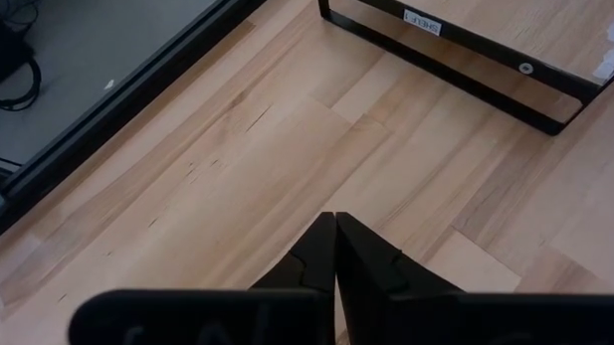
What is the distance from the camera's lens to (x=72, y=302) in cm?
22.2

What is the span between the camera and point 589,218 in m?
0.181

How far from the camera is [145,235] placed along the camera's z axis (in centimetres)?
23.3

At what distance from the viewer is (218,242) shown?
220 millimetres

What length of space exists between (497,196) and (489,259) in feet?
0.132

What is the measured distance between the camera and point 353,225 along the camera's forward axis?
0.093 m

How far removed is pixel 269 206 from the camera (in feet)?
0.734

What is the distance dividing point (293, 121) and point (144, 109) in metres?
0.138

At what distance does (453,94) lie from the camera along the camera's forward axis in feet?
0.762

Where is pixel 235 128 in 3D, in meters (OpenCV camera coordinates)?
(-0.057, -0.035, 0.257)

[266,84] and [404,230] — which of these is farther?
[266,84]

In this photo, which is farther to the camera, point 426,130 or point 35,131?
point 35,131

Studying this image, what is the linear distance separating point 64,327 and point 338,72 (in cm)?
27.0

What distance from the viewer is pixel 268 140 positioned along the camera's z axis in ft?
0.809

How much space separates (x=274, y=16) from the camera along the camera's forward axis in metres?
0.302

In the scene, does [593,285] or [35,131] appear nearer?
[593,285]

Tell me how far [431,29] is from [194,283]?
0.753ft

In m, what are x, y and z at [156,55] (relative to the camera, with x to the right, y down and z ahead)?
(-0.133, -0.104, 0.285)

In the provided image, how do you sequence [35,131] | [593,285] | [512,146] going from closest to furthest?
[593,285] → [512,146] → [35,131]

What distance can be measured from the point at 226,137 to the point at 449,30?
174 millimetres

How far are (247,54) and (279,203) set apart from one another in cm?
14.7

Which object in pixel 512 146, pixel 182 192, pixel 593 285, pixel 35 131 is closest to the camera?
pixel 593 285

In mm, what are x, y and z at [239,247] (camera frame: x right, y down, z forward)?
(-45, 50, 216)
